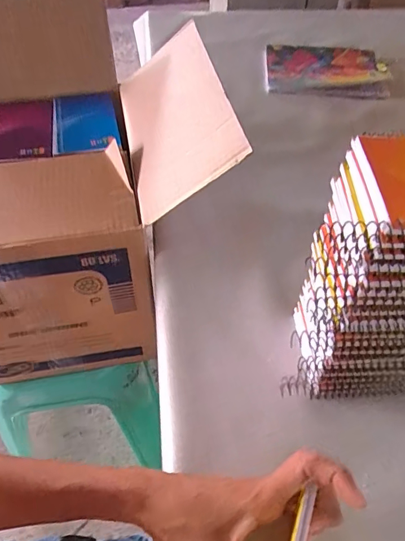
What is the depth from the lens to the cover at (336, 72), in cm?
71.9
